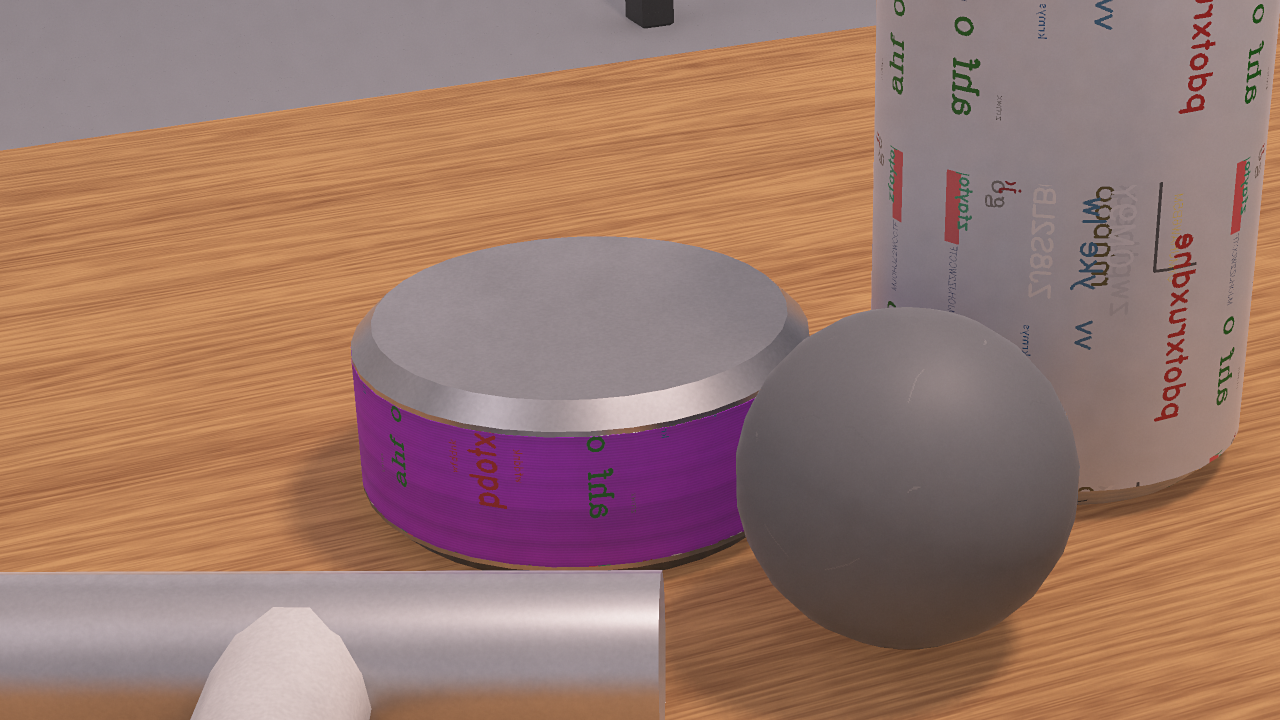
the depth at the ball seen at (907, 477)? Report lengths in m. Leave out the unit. 0.314
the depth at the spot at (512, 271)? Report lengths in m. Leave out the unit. 0.408
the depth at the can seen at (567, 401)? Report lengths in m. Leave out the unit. 0.354
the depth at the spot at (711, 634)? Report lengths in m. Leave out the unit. 0.351
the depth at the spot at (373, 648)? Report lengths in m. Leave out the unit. 0.310
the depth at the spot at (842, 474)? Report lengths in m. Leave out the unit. 0.317
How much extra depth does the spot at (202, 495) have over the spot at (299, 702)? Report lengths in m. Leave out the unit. 0.109
